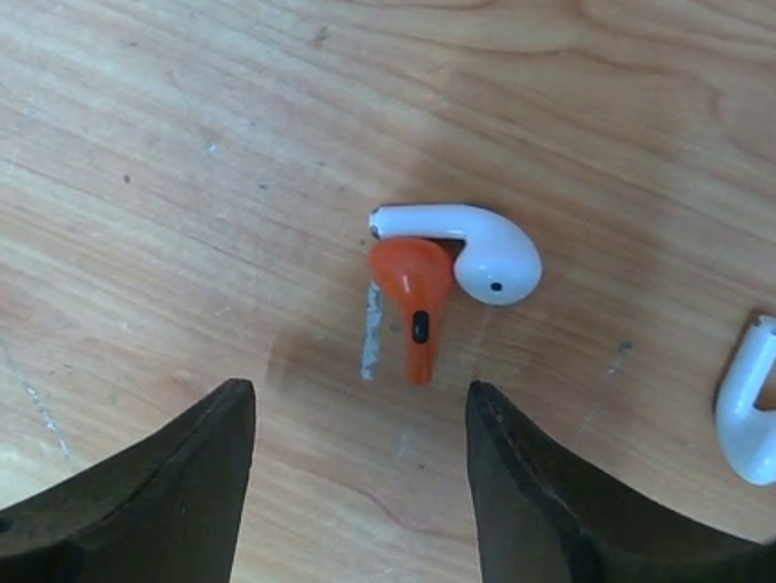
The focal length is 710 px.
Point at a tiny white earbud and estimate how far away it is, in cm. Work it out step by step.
Location: (497, 265)
Endpoints: (405, 205), (535, 286)
Size in pixels = √((535 - 405)² + (286 - 205)²) = 153 px
True size ≈ 2.9 cm
Distance = focal length × true size / size in pixels = 710 × 2.9 / 153 = 13.5 cm
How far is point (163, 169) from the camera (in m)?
0.143
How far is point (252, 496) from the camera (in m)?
0.175
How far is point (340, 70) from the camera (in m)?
0.129
